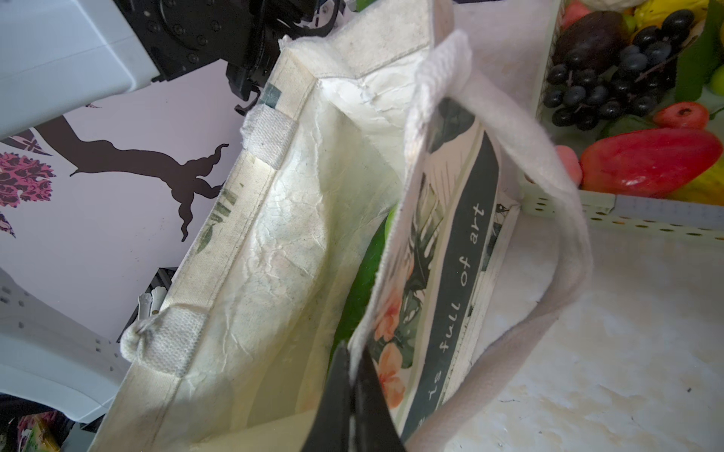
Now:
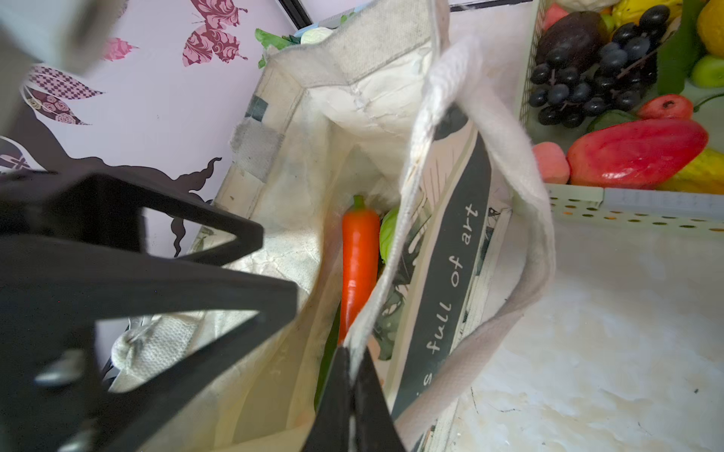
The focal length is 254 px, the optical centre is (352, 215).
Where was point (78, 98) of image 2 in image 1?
hidden
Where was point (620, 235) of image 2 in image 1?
[627, 240]
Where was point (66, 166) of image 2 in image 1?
[77, 150]
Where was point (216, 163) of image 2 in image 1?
[223, 149]
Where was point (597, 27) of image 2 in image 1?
[618, 28]
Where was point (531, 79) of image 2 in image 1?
[548, 79]
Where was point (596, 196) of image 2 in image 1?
[607, 202]
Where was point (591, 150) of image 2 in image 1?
[605, 156]
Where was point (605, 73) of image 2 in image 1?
[623, 77]
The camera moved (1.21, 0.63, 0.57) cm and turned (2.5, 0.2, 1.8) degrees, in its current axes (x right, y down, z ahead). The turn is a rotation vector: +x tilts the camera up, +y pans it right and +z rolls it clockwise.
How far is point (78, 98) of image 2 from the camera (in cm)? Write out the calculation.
Match in image 1: hidden, so can't triangulate
Depth ≈ 43.7 cm
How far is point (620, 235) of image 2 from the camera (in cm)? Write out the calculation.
Match in image 1: (627, 240)
Lens distortion: small
With the camera's turn undone = (627, 240) rotated by (-2.5, -0.2, -1.8) degrees = (627, 242)
Disparity in x = 627 - 620 = 7 px, too small to triangulate
Depth ≈ 23.2 cm
